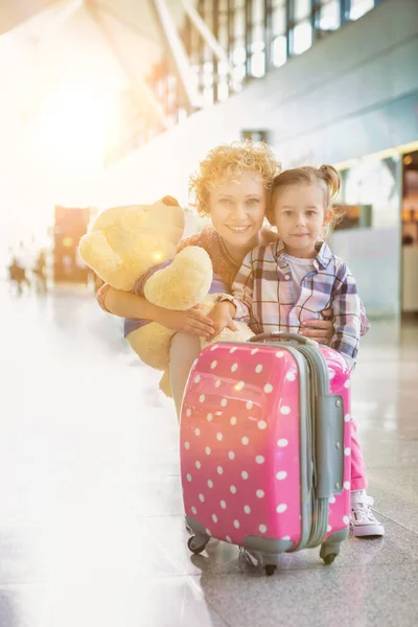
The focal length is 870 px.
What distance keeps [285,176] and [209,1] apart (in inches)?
1343

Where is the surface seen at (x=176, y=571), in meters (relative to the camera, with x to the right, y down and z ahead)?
(-0.10, 0.81, 2.74)

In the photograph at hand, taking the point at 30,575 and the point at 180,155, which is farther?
the point at 180,155

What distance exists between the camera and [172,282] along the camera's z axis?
298 cm

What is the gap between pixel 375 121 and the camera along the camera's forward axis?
59.2ft

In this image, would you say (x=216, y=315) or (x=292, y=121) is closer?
(x=216, y=315)

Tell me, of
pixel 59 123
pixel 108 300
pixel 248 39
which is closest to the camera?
pixel 108 300

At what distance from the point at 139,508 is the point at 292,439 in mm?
1174

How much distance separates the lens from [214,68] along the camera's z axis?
34.7 meters

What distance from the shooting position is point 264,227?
3.47 meters

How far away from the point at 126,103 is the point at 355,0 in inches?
1610

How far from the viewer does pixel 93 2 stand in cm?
4256

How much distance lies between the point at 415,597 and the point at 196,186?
64.8 inches

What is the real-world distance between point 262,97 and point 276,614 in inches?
903

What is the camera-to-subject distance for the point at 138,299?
3.19m

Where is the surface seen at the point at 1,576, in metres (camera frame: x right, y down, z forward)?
(-0.64, 0.81, 2.70)

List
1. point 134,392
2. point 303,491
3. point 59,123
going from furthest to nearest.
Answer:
point 59,123
point 134,392
point 303,491

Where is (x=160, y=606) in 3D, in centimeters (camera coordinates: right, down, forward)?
(-14, 82, 244)

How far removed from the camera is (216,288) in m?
3.18

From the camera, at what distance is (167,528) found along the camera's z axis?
3238 millimetres

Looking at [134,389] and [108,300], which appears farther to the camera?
[134,389]

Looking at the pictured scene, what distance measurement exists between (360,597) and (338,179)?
1490 millimetres

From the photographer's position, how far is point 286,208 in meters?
3.12
